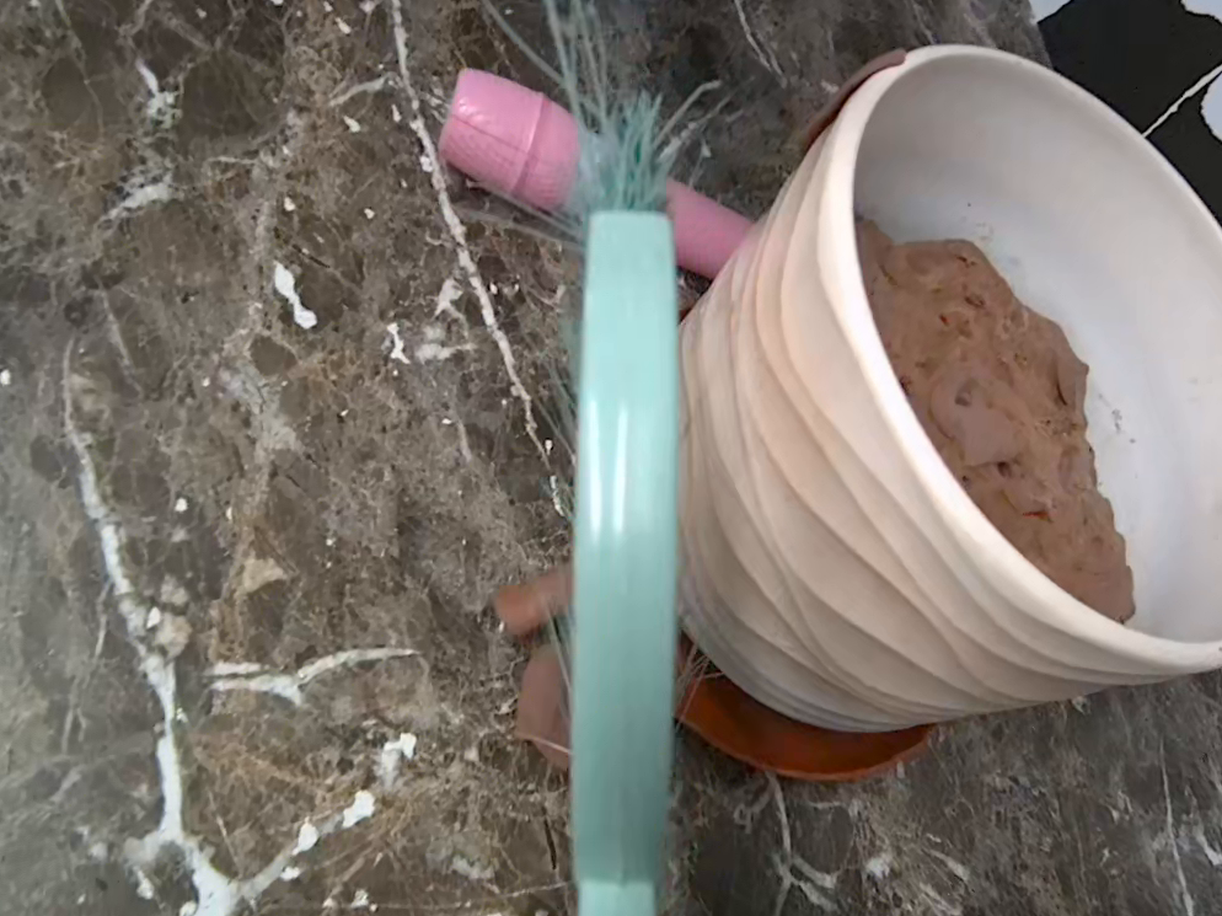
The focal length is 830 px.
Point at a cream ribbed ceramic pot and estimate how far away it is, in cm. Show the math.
Location: (867, 606)
Opposite edges: (912, 54), (1027, 703)
Span in pixels = √((1027 − 912)² + (703 − 54)²) = 659 px
Actual span ≈ 19.0 cm
Depth = focal length × actual span / span in pixels = 830 × 19.0 / 659 = 23.9 cm
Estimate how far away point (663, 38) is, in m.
0.487
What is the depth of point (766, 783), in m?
0.358
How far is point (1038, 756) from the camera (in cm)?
42.2
